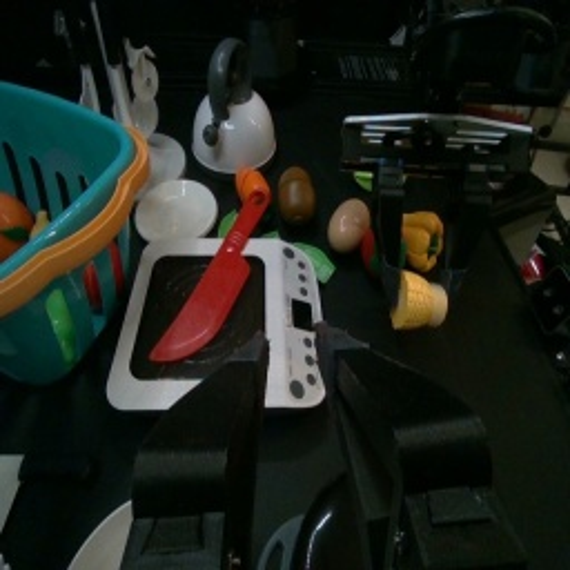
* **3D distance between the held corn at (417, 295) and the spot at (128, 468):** 0.274 m
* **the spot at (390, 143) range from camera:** 0.260 m
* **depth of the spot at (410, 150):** 0.255 m
